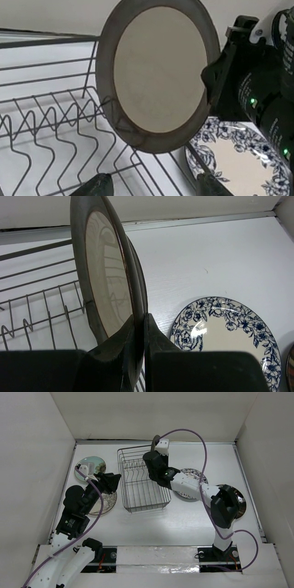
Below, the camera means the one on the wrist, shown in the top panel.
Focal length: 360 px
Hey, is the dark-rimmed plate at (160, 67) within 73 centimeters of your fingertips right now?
yes
